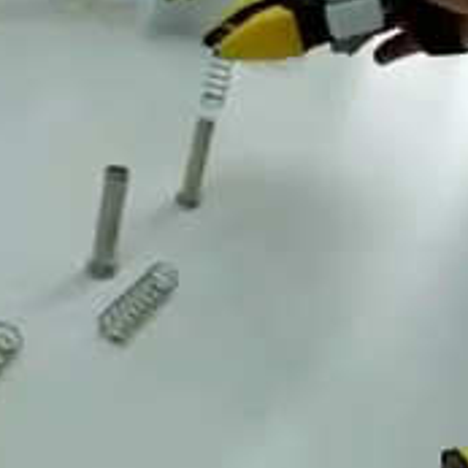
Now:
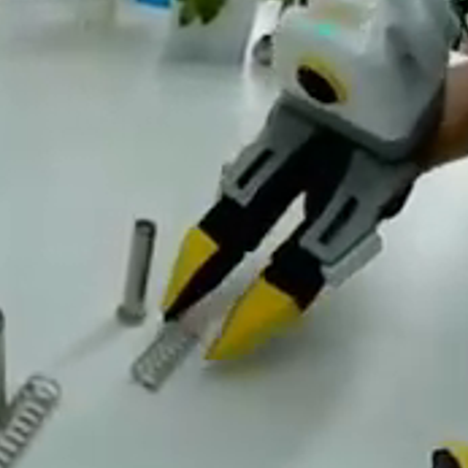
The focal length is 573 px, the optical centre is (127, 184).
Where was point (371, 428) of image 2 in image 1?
[353, 392]
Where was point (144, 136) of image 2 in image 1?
[124, 100]
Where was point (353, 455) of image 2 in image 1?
[333, 418]
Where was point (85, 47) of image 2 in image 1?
[69, 17]
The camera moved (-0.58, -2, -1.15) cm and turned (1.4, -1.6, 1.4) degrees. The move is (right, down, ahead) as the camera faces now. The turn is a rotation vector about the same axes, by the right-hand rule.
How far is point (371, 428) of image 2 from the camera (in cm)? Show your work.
Match in image 1: (353, 392)
Lens distortion: too large to triangulate
Estimated depth ≈ 23.8 cm
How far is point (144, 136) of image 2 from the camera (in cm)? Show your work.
Match in image 1: (124, 100)
Lens distortion: small
With the camera's turn undone = (124, 100) rotated by (-1.4, 1.6, -1.4) degrees = (138, 114)
Shift in y = 114 − 136 = -22 px
Pixels from centre = 114 − 184 = -70 px
Depth = (focal length × move down − pixels from centre × move ahead) / shift = (573 × (-2) − (-70) × (-1.15)) / (-22) = (-1146 − 80.5) / (-22) = -1226.5 / (-22) = 55.8 cm
